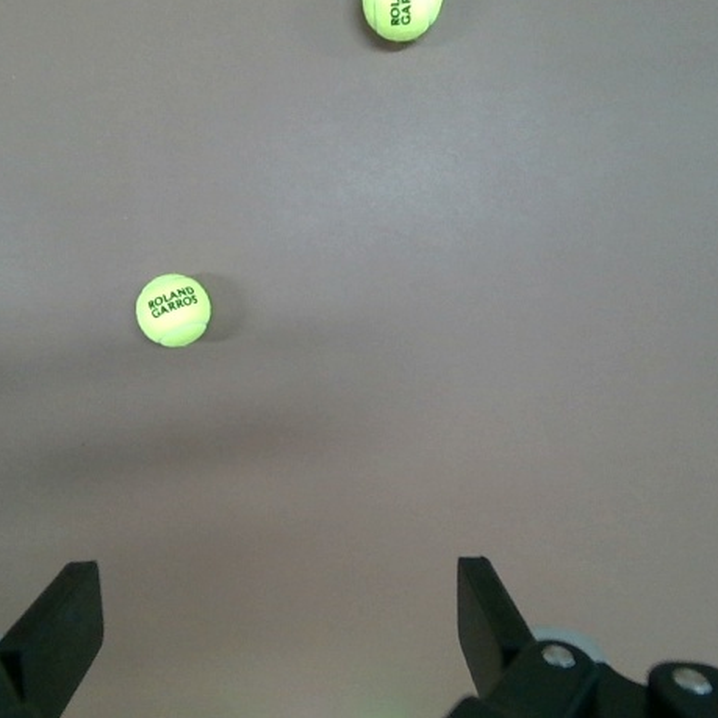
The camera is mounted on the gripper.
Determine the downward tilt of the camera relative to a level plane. 79°
